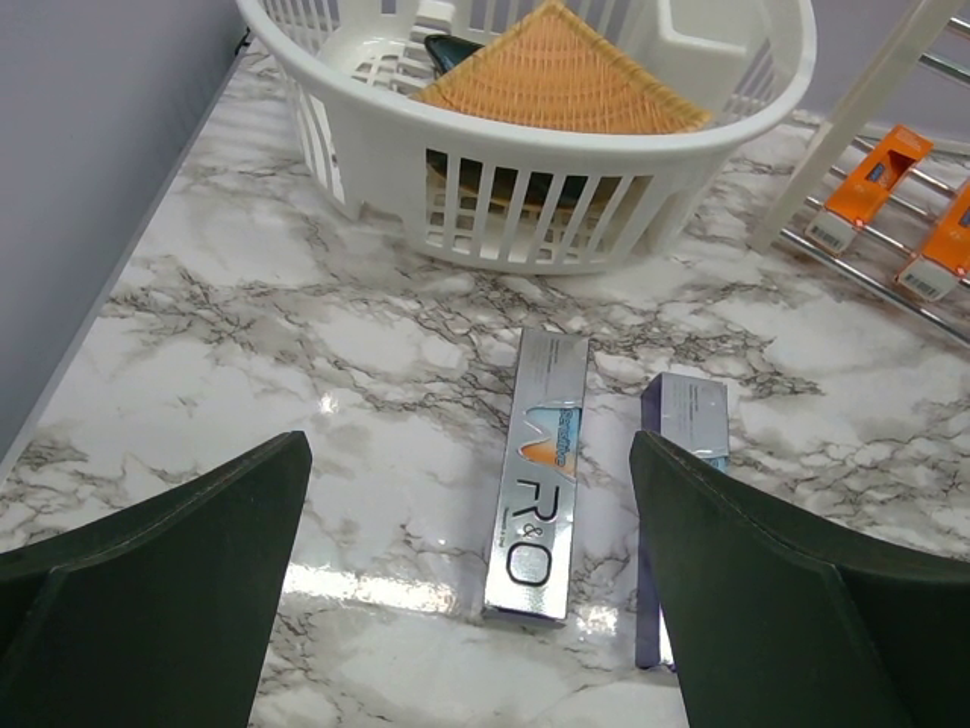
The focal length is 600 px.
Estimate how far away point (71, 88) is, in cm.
41.4
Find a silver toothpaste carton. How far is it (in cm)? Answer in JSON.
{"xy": [526, 583], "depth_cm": 33.1}
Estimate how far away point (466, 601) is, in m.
0.361
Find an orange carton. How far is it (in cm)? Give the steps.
Pixel: (867, 188)
Endpoints: (850, 173), (885, 203)
Apparent span = √((885 − 850)² + (203 − 173)²) = 46 px
Real span ≈ 3.7 cm
Distance from the camera = focal length × real span ÷ apparent span = 600 × 3.7 ÷ 46 = 48.3 cm
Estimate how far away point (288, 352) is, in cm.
42.7
